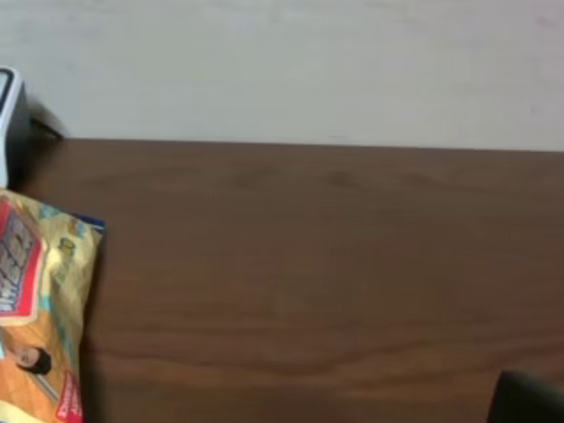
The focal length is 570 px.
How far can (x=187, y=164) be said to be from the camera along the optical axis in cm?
55.4

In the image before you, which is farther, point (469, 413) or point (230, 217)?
point (230, 217)

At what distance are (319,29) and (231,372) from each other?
1.201ft

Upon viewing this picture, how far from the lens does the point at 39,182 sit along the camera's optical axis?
0.504 metres

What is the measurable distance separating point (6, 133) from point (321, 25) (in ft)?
1.017

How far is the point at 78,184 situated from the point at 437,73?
1.197 feet

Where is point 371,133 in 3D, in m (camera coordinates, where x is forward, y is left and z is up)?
(0.621, -0.089, 0.081)

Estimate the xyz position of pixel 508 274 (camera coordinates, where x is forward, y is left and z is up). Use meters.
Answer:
(0.428, -0.155, -0.044)

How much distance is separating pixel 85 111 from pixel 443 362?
43.1cm

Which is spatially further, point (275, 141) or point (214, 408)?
point (275, 141)

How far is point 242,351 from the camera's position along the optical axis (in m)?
0.339

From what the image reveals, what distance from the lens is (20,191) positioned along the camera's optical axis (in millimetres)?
489

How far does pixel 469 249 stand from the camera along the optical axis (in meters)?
0.455

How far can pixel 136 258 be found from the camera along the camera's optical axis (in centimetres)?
41.2

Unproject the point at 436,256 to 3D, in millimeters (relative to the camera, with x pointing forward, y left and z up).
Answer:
(442, -110, -33)

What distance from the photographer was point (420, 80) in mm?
597

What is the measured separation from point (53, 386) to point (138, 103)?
395 mm

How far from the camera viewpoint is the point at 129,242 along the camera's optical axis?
43.0 centimetres

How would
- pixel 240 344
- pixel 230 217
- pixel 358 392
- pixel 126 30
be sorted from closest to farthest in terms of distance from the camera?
pixel 358 392, pixel 240 344, pixel 230 217, pixel 126 30

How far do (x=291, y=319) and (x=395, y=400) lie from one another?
0.081 meters

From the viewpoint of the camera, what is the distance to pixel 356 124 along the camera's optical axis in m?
0.615

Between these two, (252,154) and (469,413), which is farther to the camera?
(252,154)

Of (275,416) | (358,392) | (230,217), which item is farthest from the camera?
(230,217)
